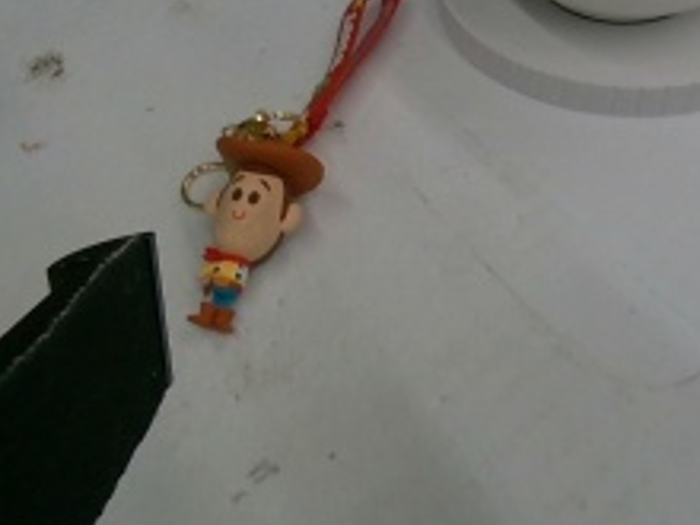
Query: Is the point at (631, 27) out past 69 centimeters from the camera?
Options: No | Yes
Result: No
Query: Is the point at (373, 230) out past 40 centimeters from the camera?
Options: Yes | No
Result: No
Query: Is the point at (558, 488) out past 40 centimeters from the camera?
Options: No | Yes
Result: No
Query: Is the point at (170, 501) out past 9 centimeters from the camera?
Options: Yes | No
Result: Yes
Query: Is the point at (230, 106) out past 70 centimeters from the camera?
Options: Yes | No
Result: No
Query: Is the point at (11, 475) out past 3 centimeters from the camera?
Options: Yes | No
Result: Yes
